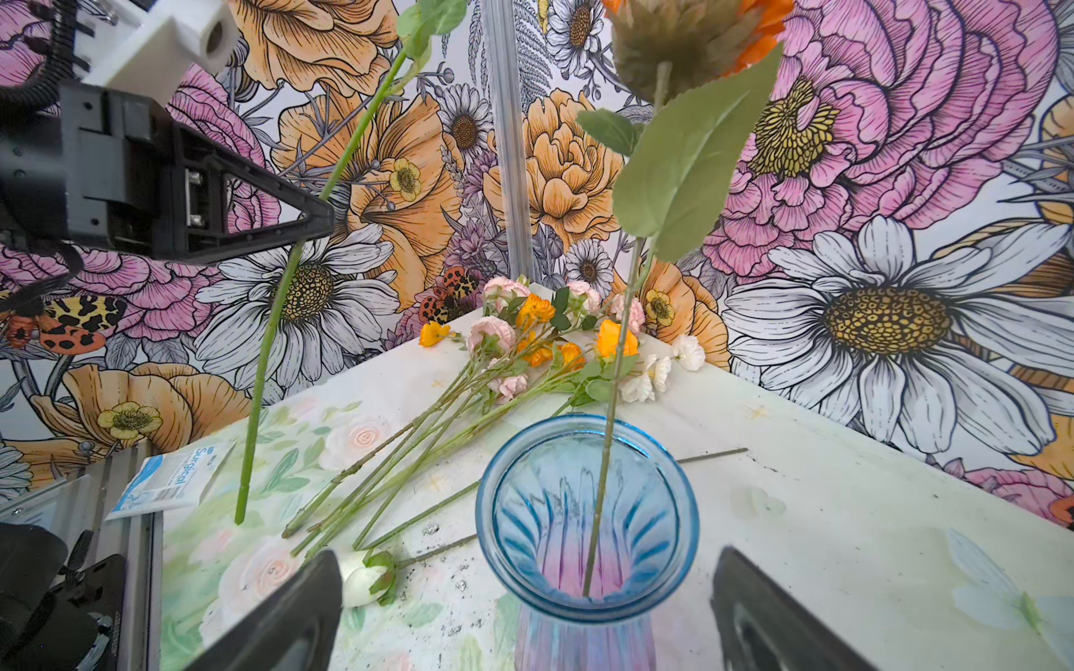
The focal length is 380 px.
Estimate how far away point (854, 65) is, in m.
0.363
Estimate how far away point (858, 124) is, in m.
0.376
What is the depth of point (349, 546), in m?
0.407
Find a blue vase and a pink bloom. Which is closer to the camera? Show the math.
Blue vase: pixel (520, 506), depth ≈ 20.3 cm
Pink bloom: pixel (490, 327), depth ≈ 59.1 cm
Depths: 20.3 < 59.1
Answer: blue vase
